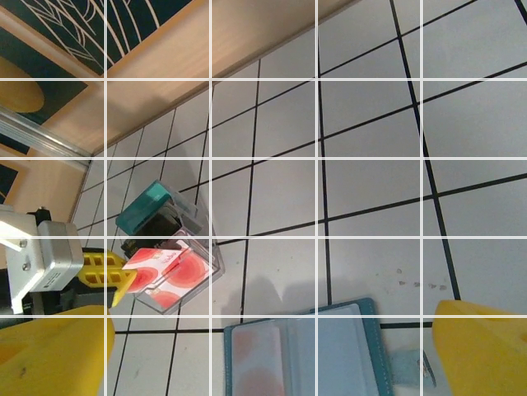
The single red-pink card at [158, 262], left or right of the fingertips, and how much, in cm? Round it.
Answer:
left: 12 cm
